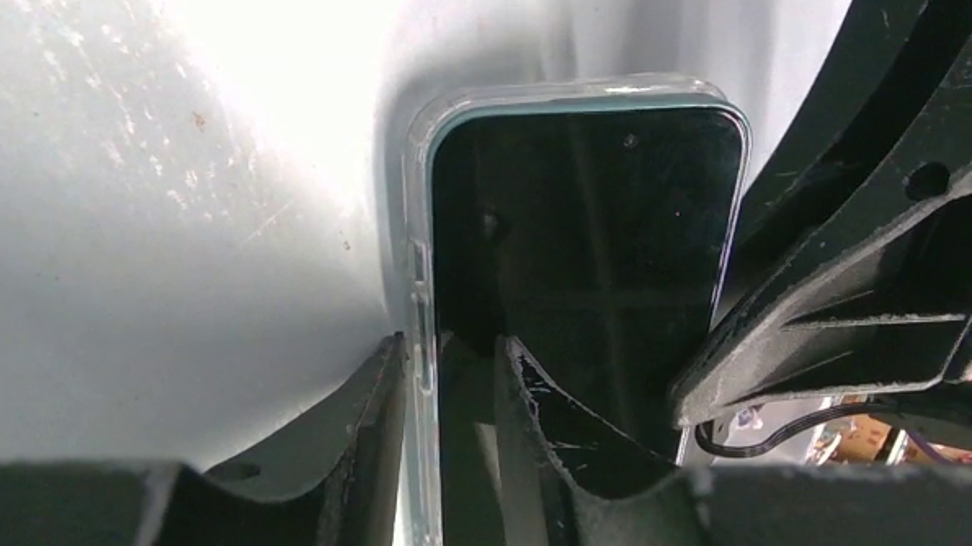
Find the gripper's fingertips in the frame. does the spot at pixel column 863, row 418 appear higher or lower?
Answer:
lower
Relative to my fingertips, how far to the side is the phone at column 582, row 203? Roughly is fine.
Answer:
3 cm to the right
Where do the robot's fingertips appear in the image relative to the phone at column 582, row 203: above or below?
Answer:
below
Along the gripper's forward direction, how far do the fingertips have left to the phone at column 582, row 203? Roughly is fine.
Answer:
approx. 2 cm
